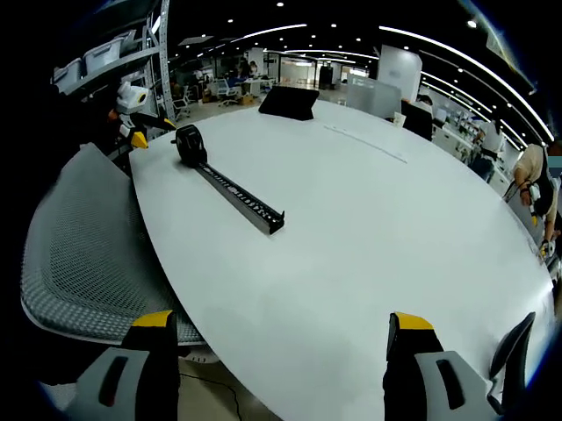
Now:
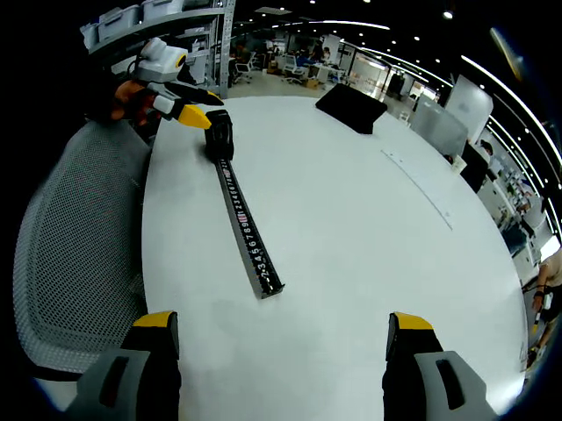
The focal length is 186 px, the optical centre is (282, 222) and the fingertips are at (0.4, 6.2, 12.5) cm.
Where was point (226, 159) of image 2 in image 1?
[202, 162]
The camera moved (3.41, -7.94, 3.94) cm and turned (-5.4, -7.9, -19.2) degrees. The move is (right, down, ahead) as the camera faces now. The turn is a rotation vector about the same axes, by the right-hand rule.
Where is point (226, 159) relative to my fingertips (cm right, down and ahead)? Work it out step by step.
Match in image 1: (202, 162)
Lens distortion: too large to triangulate
Depth by eye ≈ 29.5 cm
Right of the camera ≈ -9.7 cm
Down from the camera ≈ -10.8 cm
Offset = (right, down, depth) − fingertips = (-9.7, -10.8, 29.5) − (0.4, 6.2, 12.5) = (-10.1, -17.0, 17.0) cm
Would closing now pinch that exact spot? no
